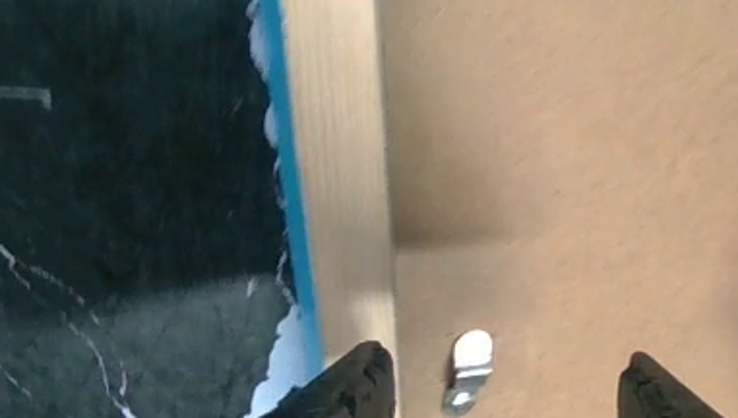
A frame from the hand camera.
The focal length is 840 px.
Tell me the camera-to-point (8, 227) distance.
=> 0.150 meters.
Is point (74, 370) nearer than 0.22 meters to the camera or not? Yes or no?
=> Yes.
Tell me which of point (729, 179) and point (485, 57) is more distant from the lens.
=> Point (729, 179).
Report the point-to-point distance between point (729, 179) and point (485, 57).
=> 0.069 meters.
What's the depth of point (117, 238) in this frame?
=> 0.156 meters.
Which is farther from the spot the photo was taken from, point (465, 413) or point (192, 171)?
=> Point (465, 413).
